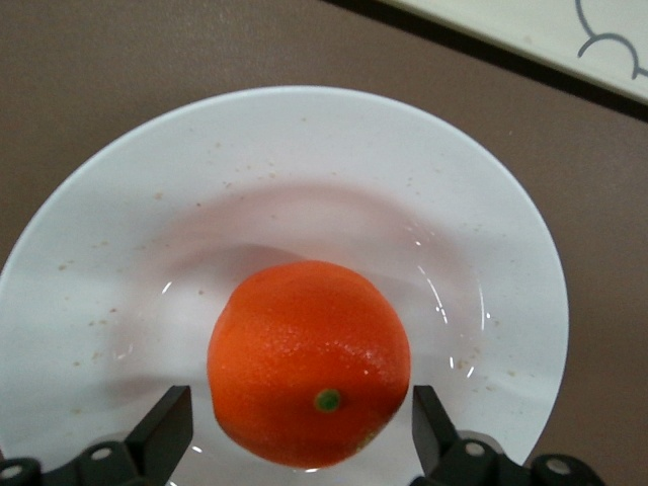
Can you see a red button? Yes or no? no
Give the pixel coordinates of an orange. (309, 359)
